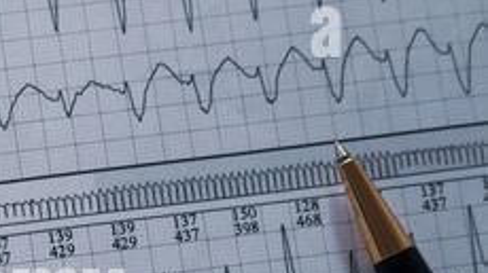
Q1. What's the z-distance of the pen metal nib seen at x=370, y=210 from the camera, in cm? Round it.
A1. About 30 centimeters

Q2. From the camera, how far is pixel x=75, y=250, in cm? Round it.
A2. About 30 centimeters

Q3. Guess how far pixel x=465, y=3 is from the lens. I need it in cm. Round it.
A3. About 31 centimeters

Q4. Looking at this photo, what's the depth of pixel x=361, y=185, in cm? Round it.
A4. About 30 centimeters

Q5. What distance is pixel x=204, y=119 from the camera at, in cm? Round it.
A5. About 30 centimeters

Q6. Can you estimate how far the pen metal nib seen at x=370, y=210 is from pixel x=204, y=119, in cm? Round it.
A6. About 3 centimeters

